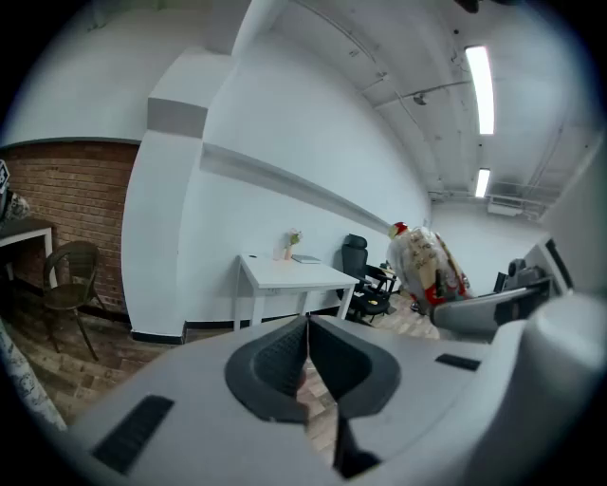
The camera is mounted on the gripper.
For this image, determine the depth of pixel (405,142). (Unit: cm) Format: JSON Answer: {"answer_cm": 214.9}
How far is the table located at (294,274) beyond the point located at (426,267) as seen from the camera in cm? Format: JSON Answer: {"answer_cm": 80.3}
Distance from camera: which is greater, pixel (352,178) or pixel (208,333)? Format: JSON Answer: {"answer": "pixel (352,178)"}
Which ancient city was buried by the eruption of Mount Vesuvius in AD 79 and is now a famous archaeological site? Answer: Pompeii was buried by the eruption of Mount Vesuvius in AD 79.
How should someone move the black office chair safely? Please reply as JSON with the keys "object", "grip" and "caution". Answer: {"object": "black office chair", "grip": "hold the backrest or armrests and push it gently", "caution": "keep it clear of the nearby table and check the floor path first"}
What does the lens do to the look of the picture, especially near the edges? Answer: Strong fisheye distortion with dark corners
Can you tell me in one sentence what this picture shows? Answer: A fisheye view from a gripper shows a white-walled room with a brick section, a white table, a black office chair, a brown chair and long ceiling lights.
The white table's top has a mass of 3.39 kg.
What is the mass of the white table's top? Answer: 3.39 kg
